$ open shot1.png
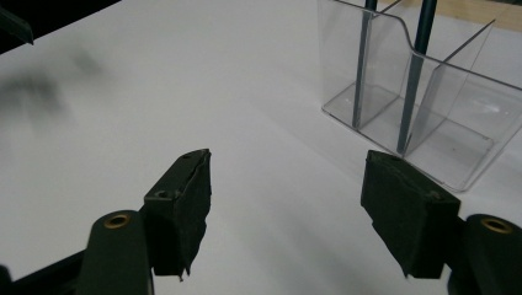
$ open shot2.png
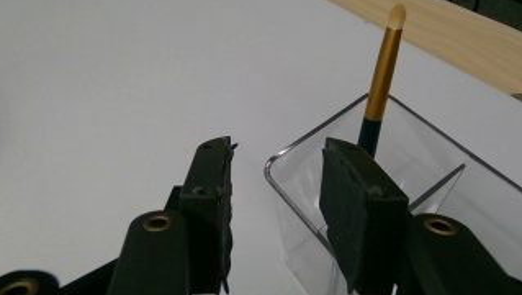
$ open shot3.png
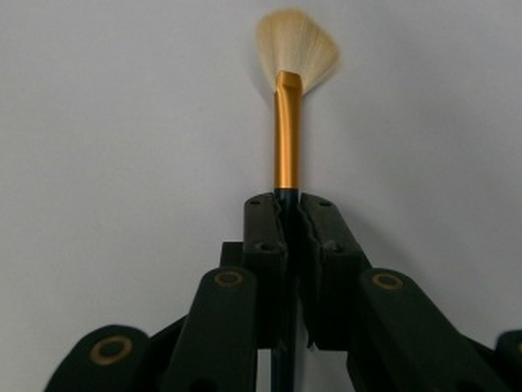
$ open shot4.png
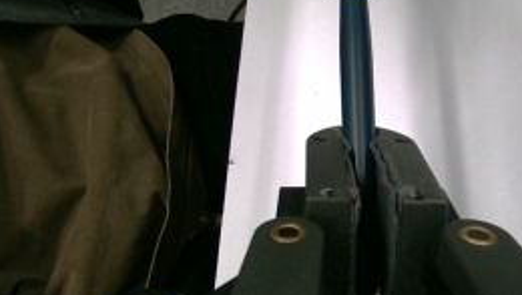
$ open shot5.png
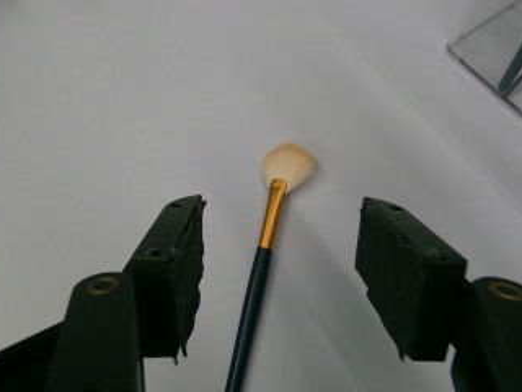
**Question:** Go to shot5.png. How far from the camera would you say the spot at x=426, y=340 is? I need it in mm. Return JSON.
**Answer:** {"estimate_mm": 74}

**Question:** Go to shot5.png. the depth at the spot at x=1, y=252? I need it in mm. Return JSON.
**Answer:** {"estimate_mm": 187}

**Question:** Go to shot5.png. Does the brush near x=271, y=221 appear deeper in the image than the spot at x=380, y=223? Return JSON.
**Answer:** {"estimate": true}

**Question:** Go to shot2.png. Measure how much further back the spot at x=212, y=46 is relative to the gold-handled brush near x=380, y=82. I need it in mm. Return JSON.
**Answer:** {"estimate_mm": 199}

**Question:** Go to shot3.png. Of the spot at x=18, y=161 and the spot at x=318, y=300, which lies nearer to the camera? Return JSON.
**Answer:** {"estimate": "spot at x=318, y=300"}

